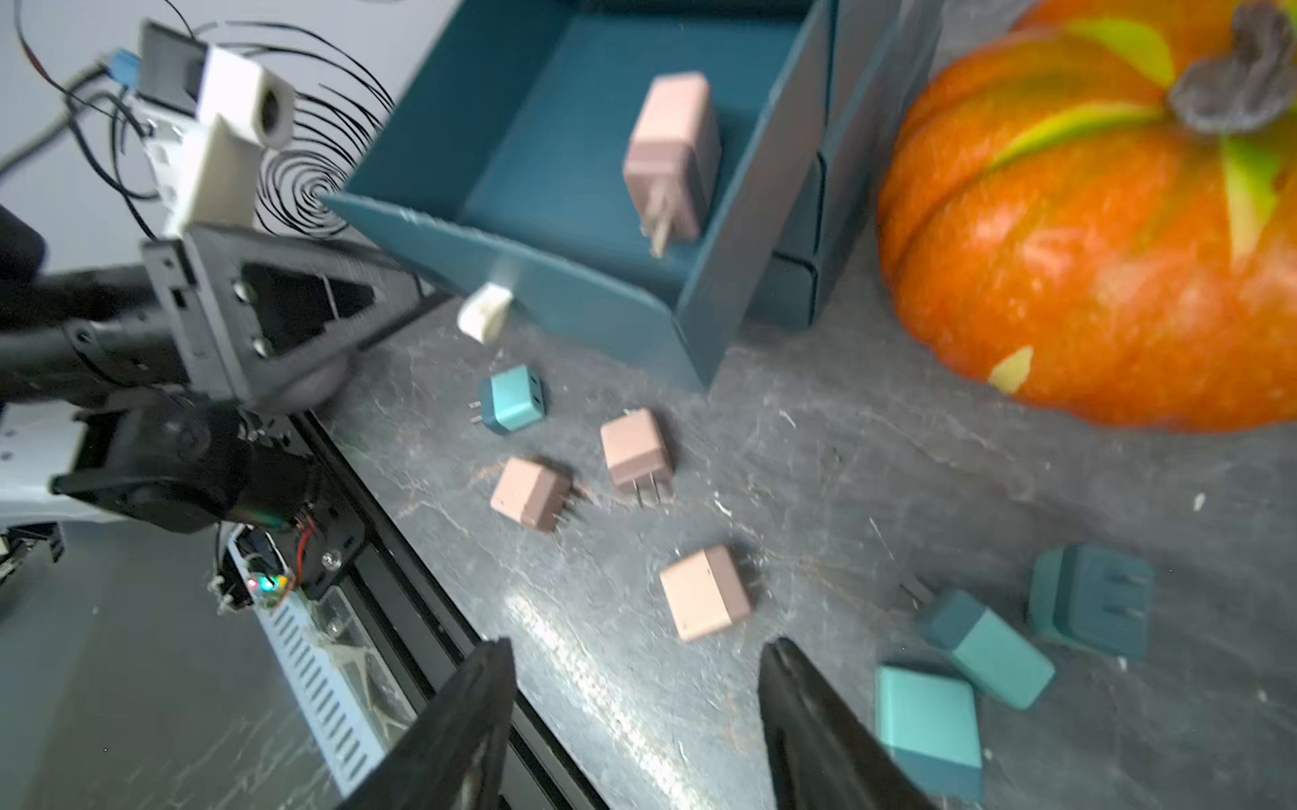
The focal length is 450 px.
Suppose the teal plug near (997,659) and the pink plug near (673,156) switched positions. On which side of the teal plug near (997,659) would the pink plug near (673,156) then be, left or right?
right
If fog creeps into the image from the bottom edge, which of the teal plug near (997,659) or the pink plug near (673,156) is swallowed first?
the teal plug
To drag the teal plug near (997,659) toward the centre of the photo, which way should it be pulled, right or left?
left
